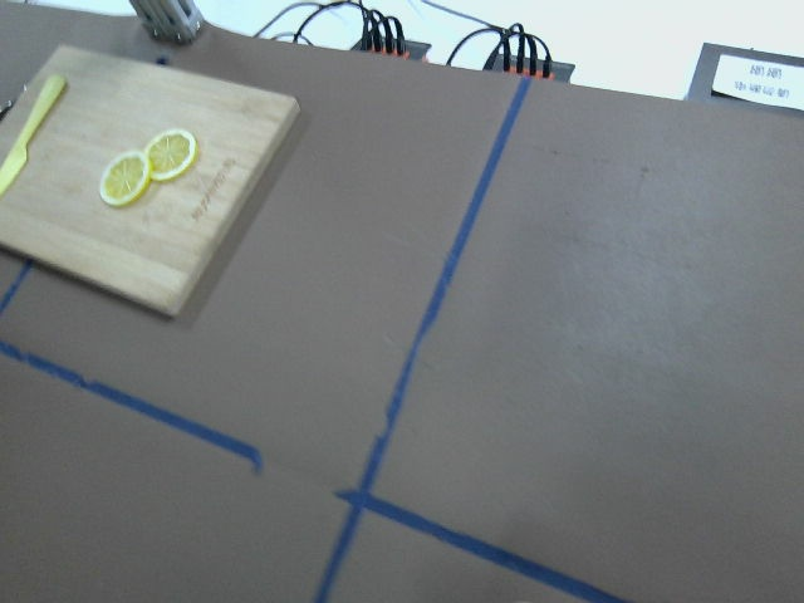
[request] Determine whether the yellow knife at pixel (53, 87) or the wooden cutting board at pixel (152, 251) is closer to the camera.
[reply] the wooden cutting board
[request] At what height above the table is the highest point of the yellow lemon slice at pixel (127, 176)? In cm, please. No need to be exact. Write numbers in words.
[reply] two centimetres
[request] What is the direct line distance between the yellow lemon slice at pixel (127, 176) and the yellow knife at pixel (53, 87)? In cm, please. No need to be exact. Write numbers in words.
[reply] eighteen centimetres
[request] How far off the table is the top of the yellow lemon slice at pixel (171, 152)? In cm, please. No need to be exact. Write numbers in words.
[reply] two centimetres
